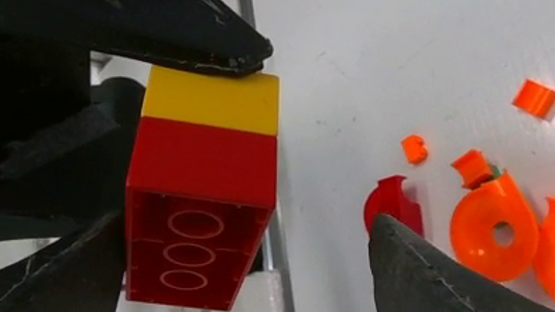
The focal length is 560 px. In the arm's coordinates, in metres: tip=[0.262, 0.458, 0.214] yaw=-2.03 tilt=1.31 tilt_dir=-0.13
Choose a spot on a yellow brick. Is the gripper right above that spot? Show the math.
Yellow brick: at (178, 95)
Spot straight below the gripper: (247, 224)
Offset right in the image ≈ 0.013 m (measured parallel to the ground, though from here the point appears left of the landing spot)
Offset up in the image ≈ 0.025 m
Image right, in the arm's axes = (cos(yaw), sin(yaw)) = (cos(-2.03), sin(-2.03)) = (-0.443, -0.896)
Image up, in the arm's axes = (-sin(yaw), cos(yaw)) = (0.896, -0.443)
Move = offset right * image right + offset up * image up = 0.013 * (-0.443, -0.896) + 0.025 * (0.896, -0.443) = (0.017, -0.023) m
Target = tip + move = (0.262, 0.458) + (0.017, -0.023) = (0.279, 0.435) m
Length of the move = sqrt(0.017^2 + (-0.023)^2) = 0.029 m
Lined up (within 0.02 m)? 0.029 >= 0.02, so no
